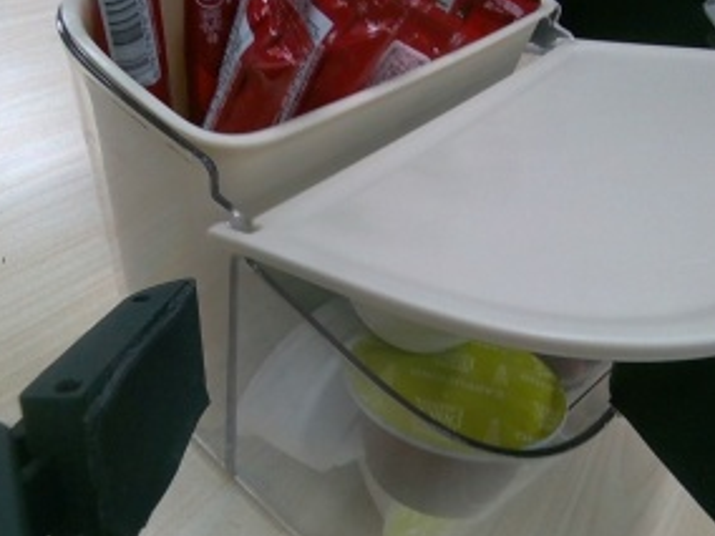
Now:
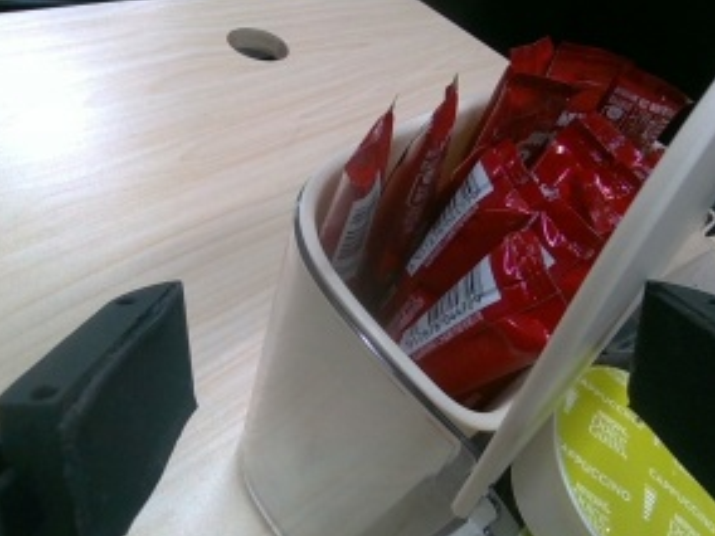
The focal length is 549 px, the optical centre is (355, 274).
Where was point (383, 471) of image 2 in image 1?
[185, 251]
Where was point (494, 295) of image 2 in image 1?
[249, 38]
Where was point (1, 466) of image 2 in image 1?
on the gripper
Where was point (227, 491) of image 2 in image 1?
hidden
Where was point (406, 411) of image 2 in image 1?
[164, 153]
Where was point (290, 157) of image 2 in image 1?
hidden
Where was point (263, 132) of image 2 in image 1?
hidden
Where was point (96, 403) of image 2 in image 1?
on the gripper
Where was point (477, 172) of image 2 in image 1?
out of view
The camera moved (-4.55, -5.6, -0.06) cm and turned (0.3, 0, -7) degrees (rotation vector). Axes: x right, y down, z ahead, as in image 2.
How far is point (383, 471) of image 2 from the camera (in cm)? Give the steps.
Match in image 1: (185, 251)
Lens distortion: small
With the camera's turn undone = (185, 251) rotated by (-0.3, 0, 7) degrees = (189, 233)
Disparity in y = 233 - 471 = -238 px
Pixels from centre = 233 - 274 = -41 px
Depth = (focal length * move down - pixels from centre * move ahead) / disparity = (549 * (-5.6) - (-41) * (-0.06)) / (-238) = (-3074.4 - 2.46) / (-238) = -3076.86 / (-238) = 12.9 cm
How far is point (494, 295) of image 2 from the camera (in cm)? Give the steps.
Match in image 1: (249, 38)
Lens distortion: small
With the camera's turn undone = (249, 38) rotated by (-0.3, 0, 7) degrees = (279, 30)
Disparity in y = 30 - 295 = -265 px
Pixels from centre = 30 - 274 = -244 px
Depth = (focal length * move down - pixels from centre * move ahead) / disparity = (549 * (-5.6) - (-244) * (-0.06)) / (-265) = (-3074.4 - 14.64) / (-265) = -3089.04 / (-265) = 11.7 cm
